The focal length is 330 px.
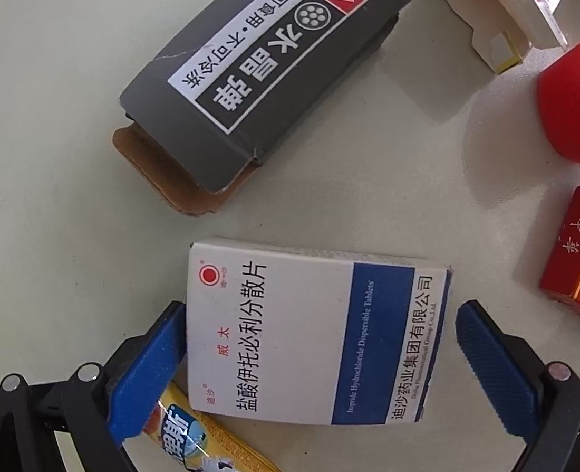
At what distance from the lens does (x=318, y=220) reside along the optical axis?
0.377 ft

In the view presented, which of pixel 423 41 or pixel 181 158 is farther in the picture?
pixel 423 41

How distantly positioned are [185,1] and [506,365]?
179mm

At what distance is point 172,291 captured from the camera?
118mm

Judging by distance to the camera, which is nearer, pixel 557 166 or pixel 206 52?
pixel 206 52

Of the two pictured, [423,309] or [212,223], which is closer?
[423,309]

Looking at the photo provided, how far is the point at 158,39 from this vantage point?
4.35 inches

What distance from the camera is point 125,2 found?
0.358ft

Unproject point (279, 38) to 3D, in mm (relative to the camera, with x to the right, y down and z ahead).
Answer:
(-5, -59, 85)

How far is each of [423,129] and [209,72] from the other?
0.081 meters

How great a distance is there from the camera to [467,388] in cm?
12.0

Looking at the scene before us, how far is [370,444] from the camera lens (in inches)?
4.81

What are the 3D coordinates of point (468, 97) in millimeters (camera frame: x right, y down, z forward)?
(73, -57, 110)

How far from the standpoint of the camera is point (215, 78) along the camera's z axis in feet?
0.284

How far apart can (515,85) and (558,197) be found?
0.186 ft

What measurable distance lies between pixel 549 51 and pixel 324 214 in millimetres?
149

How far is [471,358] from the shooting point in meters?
0.094
